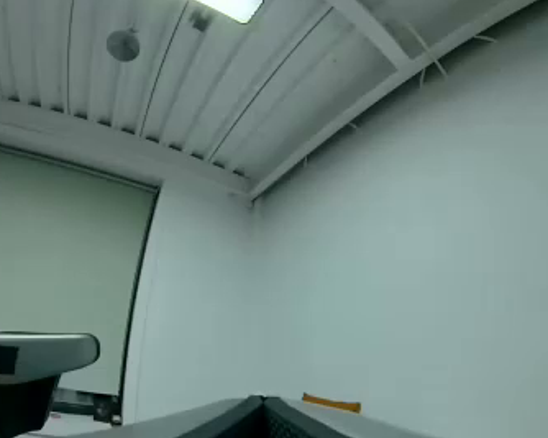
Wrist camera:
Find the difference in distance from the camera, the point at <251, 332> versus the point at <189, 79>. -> 32 cm
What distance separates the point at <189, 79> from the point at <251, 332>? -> 208 cm
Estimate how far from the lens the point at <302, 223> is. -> 200 cm
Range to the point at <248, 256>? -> 241 cm
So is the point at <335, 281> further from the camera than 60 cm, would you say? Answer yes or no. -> Yes
